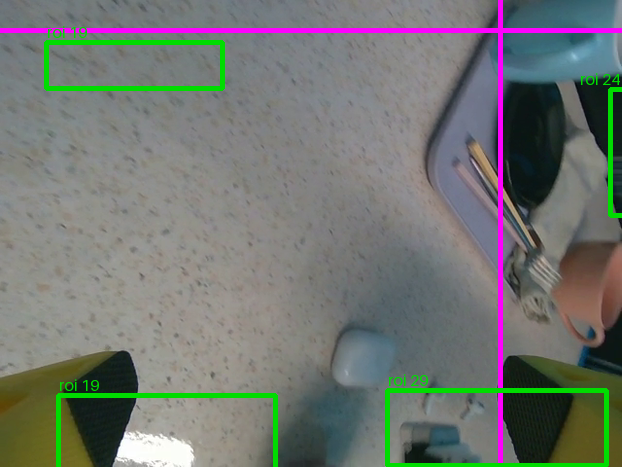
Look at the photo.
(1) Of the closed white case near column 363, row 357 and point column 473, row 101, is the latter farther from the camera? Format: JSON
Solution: {"answer": true}
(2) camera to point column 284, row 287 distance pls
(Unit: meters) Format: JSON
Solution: {"answer_m": 0.263}
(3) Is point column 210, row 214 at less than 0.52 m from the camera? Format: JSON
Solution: {"answer": true}
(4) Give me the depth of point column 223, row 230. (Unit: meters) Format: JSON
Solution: {"answer_m": 0.229}
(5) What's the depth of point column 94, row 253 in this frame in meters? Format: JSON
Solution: {"answer_m": 0.188}
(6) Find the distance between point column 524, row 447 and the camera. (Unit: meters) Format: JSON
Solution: {"answer_m": 0.084}
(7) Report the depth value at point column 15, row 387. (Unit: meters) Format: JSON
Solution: {"answer_m": 0.071}
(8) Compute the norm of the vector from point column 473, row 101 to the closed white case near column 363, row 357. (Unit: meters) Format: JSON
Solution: {"answer_m": 0.262}
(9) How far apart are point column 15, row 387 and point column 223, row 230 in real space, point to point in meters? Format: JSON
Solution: {"answer_m": 0.161}
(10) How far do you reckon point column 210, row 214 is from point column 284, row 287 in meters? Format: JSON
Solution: {"answer_m": 0.075}
